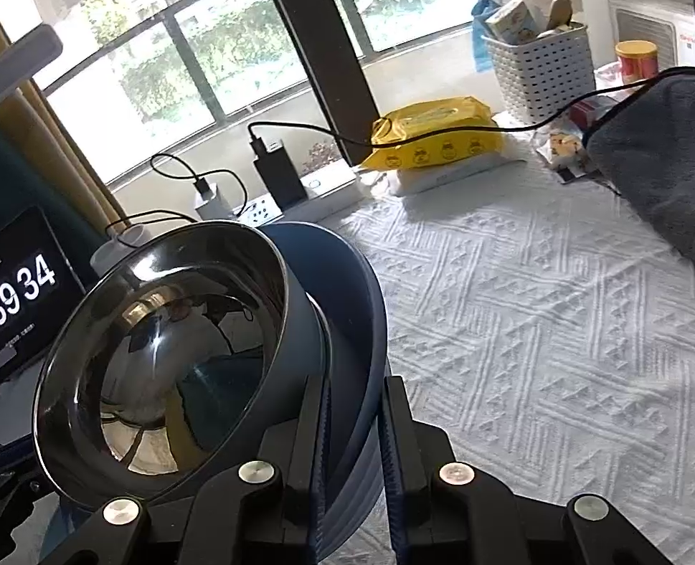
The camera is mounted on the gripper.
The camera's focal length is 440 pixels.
1. Say the depth of pixel <595, 37>. Use meters.
~1.765m
2. Say the depth of pixel <544, 206>. Use meters.
~0.365m
3. Say the depth of pixel <166, 69>. Use meters.
~1.742m
